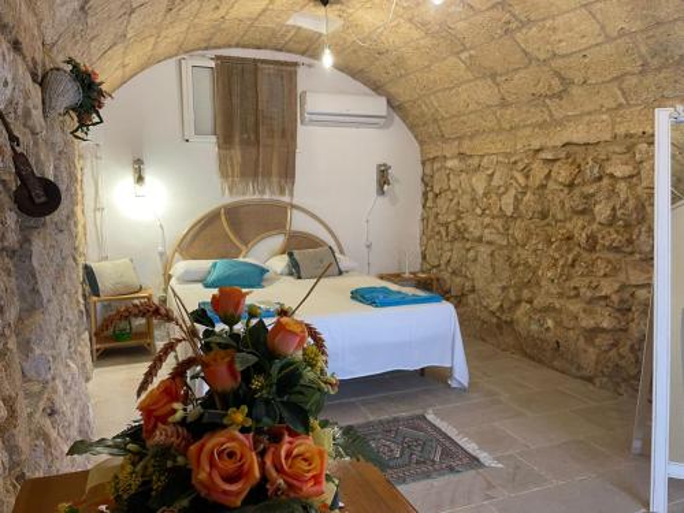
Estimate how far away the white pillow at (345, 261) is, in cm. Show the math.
Edge pixels: (335, 253), (356, 270)
True size ≈ 25.9 cm
Size in the image = √((356 - 335)² + (270 - 253)²) = 27 px
Focal length ≈ 510 px
Depth = focal length · true size / size in the image = 510 · 25.9 / 27 = 489.2 cm
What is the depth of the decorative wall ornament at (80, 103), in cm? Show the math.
Edge pixels: (43, 74), (103, 120)
True size ≈ 28.9 cm
Size in the image = √((103 - 43)² + (120 - 74)²) = 76 px
Depth = focal length · true size / size in the image = 510 · 28.9 / 76 = 193.9 cm
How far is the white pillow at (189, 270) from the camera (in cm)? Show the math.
Edge pixels: (169, 272), (209, 269)
True size ≈ 34.3 cm
Size in the image = √((209 - 169)² + (272 - 269)²) = 40 px
Depth = focal length · true size / size in the image = 510 · 34.3 / 40 = 437.3 cm
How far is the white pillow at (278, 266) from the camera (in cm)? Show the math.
Edge pixels: (265, 264), (291, 264)
True size ≈ 24.0 cm
Size in the image = 291 - 265 = 26 px
Depth = focal length · true size / size in the image = 510 · 24.0 / 26 = 470.8 cm
